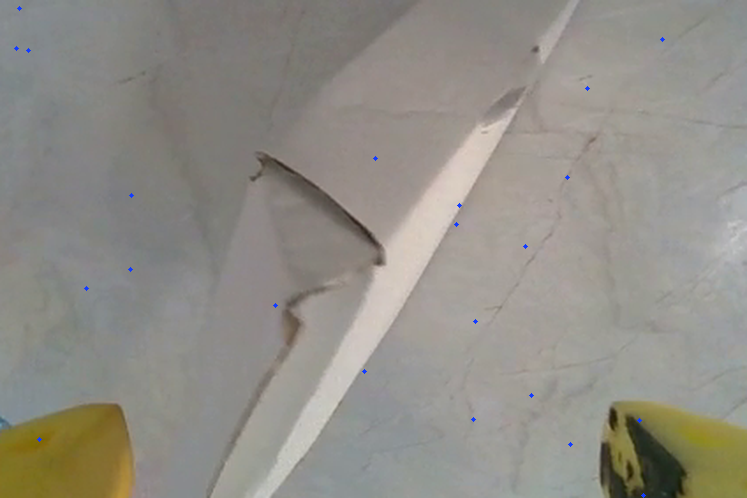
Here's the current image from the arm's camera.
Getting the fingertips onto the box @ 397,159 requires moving 0.6 cm right, 2.2 cm up and 4.3 cm forward.
